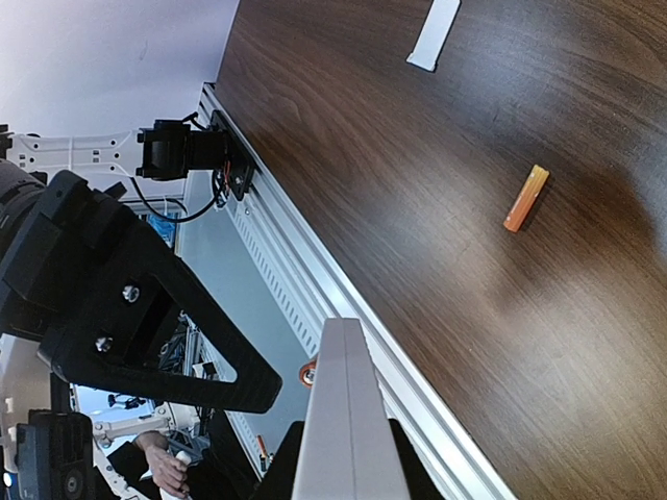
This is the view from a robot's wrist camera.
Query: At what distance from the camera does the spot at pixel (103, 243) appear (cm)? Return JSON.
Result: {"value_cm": 10.1}
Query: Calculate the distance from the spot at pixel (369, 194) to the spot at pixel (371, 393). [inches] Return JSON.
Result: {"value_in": 9.1}
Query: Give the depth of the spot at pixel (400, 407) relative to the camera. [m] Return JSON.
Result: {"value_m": 0.298}
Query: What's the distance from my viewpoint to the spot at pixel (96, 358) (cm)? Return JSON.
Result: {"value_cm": 9.4}
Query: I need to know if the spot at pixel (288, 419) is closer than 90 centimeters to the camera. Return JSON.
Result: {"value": true}
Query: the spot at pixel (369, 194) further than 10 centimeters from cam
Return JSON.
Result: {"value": true}
